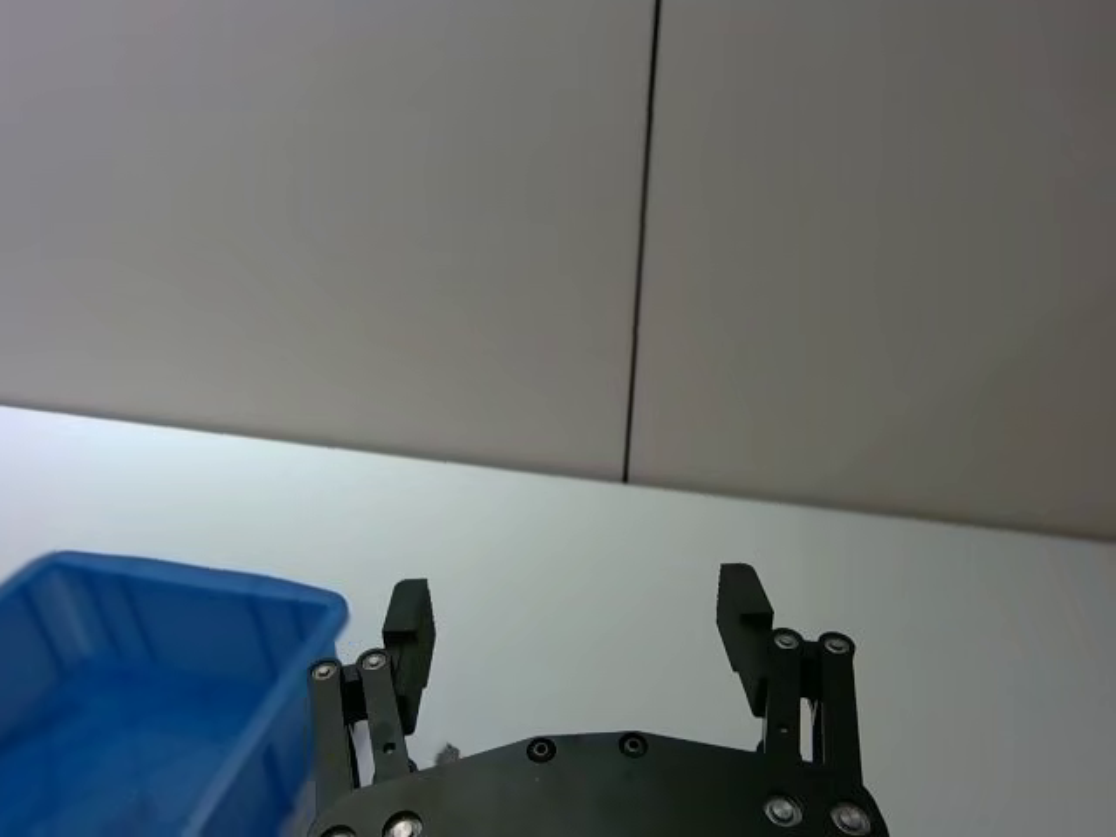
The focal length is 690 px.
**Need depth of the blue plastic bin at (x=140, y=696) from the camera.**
370 millimetres

